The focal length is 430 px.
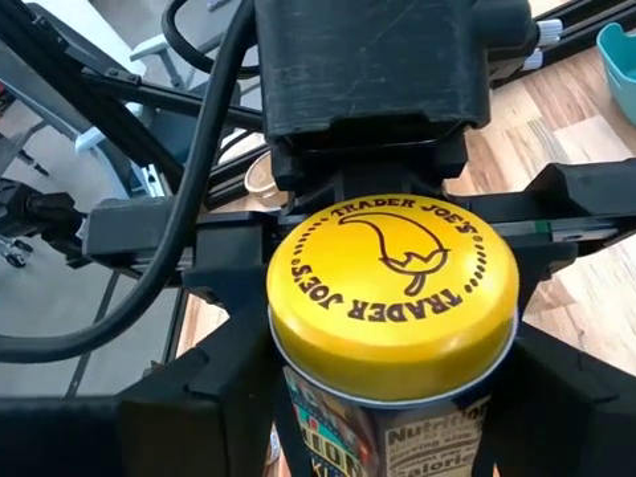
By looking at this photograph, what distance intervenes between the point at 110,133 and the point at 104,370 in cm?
168.4

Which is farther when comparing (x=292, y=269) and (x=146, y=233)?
(x=146, y=233)

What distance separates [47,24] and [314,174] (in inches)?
19.04

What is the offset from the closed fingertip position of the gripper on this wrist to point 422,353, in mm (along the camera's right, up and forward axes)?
(1, 1, -43)

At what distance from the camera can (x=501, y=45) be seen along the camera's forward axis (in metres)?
0.087

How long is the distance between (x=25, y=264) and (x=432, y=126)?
11.637ft

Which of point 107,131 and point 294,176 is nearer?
point 294,176

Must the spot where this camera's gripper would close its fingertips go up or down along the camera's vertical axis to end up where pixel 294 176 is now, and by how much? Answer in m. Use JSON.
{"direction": "up", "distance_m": 0.037}

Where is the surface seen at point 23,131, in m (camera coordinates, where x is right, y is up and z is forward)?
(-2.430, 0.881, 3.620)

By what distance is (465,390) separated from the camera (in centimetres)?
7.2

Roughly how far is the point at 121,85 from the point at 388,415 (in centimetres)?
52.3

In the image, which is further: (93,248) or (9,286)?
(9,286)

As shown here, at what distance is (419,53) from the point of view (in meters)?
0.085

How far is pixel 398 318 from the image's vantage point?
0.225ft

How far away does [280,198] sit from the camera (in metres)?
0.408

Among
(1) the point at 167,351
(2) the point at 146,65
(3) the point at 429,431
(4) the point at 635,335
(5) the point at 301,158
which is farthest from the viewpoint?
(2) the point at 146,65

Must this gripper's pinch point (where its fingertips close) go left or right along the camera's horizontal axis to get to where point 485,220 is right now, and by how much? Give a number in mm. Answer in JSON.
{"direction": "right", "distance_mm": 40}

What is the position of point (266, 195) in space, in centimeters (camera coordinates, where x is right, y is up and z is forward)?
(-4.7, 4.0, 40.7)

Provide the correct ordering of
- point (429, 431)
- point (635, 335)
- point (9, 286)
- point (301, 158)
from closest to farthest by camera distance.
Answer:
point (429, 431), point (301, 158), point (635, 335), point (9, 286)

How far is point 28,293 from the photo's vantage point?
2722 mm

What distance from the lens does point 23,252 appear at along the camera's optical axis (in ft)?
10.033

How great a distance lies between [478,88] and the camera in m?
0.087

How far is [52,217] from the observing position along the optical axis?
0.656m

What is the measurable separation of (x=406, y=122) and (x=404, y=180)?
0.032 m

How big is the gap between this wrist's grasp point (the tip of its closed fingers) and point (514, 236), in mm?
50

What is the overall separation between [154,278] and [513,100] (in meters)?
0.473

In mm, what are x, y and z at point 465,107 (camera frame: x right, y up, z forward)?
(30, 27, 86)
